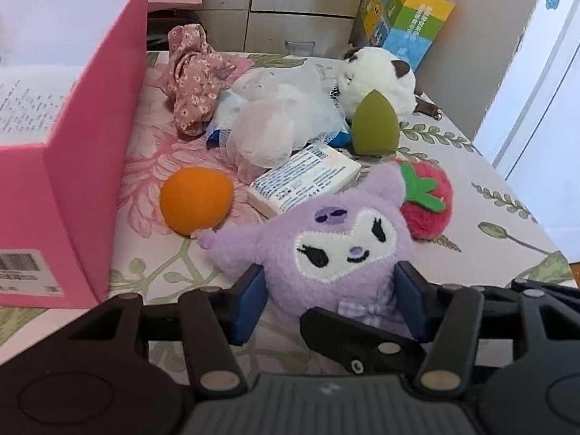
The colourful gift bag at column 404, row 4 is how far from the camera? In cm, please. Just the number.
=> 67.7
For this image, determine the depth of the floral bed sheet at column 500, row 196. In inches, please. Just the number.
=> 12.9
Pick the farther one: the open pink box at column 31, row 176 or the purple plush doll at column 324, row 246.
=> purple plush doll
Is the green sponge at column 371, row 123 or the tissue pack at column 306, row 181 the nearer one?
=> tissue pack
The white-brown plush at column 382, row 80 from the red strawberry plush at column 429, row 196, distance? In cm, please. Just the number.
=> 11.9
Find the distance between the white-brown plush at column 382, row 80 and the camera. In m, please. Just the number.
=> 0.312
